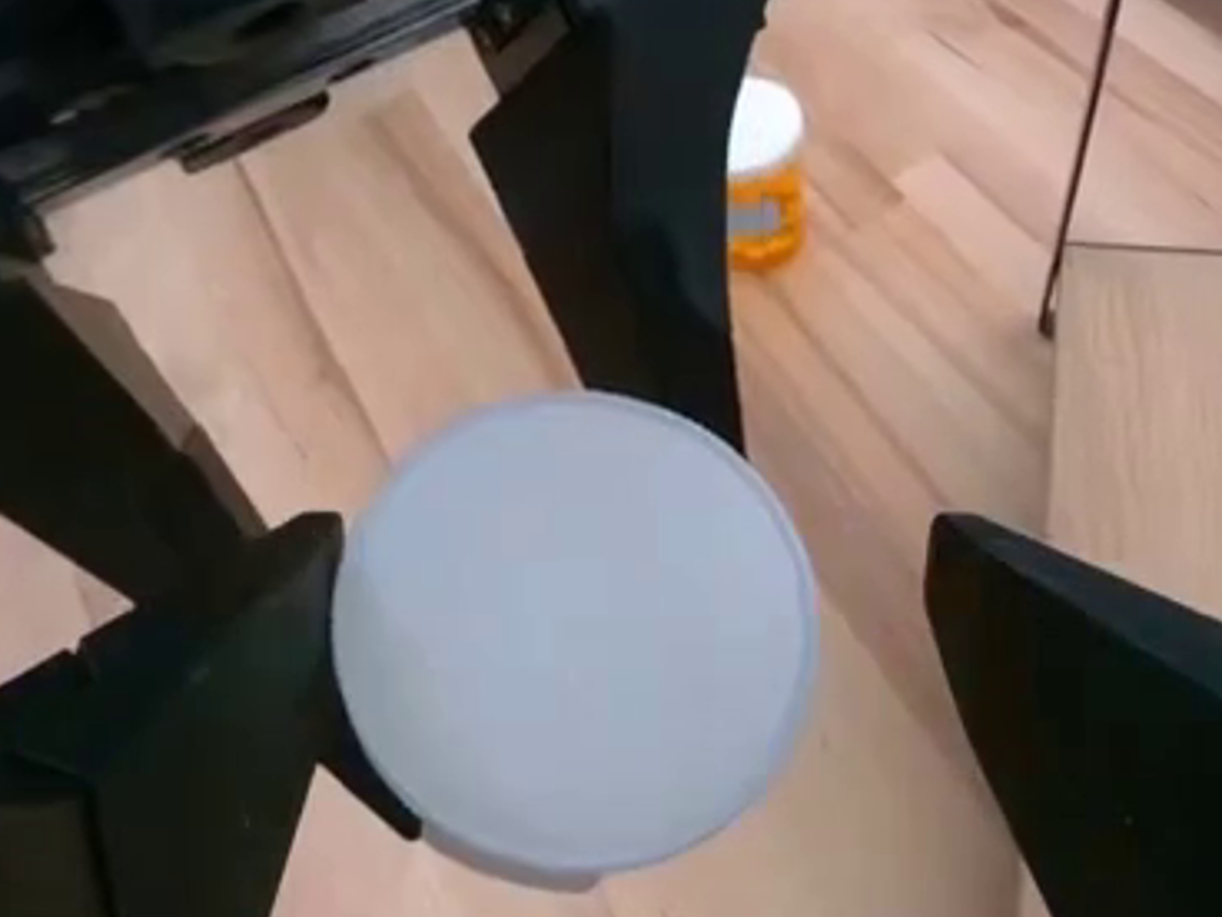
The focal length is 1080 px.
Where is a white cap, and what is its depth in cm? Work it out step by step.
Location: (572, 599)
Edges: (468, 417), (683, 848)
Span in the image = √((683 - 468)² + (848 - 417)²) = 482 px
Physical span ≈ 4.4 cm
Depth = focal length × physical span / span in the image = 1080 × 4.4 / 482 = 9.9 cm
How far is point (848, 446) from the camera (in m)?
0.385
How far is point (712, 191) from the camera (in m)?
0.119
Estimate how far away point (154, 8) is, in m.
0.091
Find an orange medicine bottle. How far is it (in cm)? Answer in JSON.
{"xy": [765, 184], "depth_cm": 38.4}
